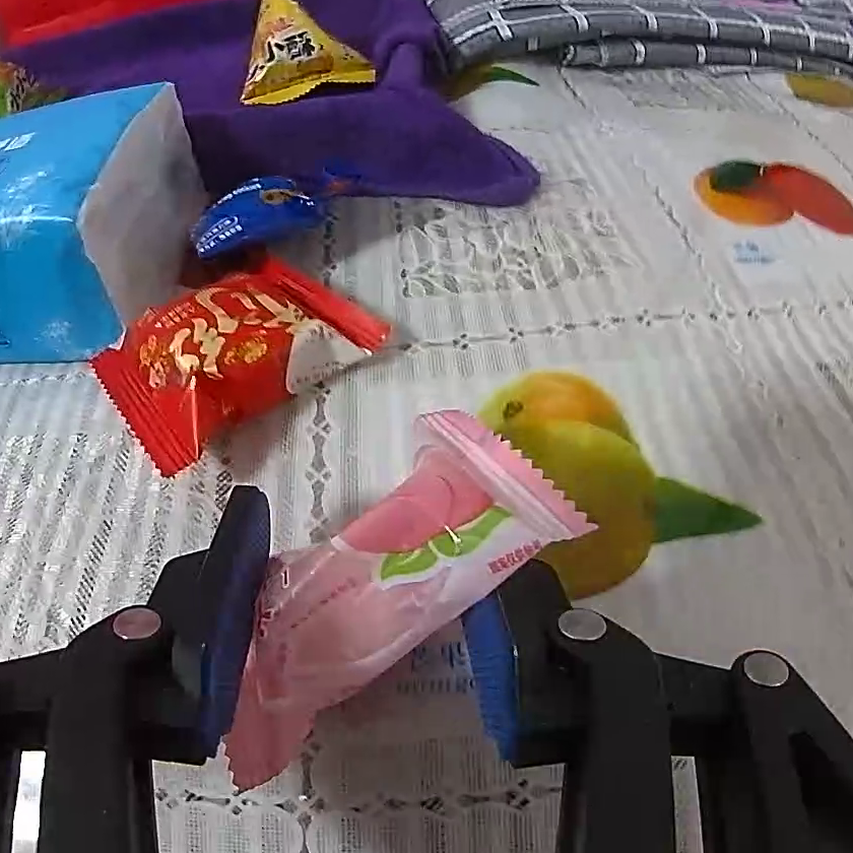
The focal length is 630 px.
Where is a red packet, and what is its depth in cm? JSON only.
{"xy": [214, 358], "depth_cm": 14.9}
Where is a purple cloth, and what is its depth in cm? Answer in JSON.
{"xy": [395, 134], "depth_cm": 21.5}
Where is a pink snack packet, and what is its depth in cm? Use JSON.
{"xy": [349, 606], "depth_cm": 10.0}
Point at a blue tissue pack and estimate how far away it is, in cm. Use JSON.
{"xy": [22, 236], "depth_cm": 15.6}
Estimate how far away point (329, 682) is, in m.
0.094
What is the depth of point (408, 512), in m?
0.109
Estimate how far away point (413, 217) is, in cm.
22.0
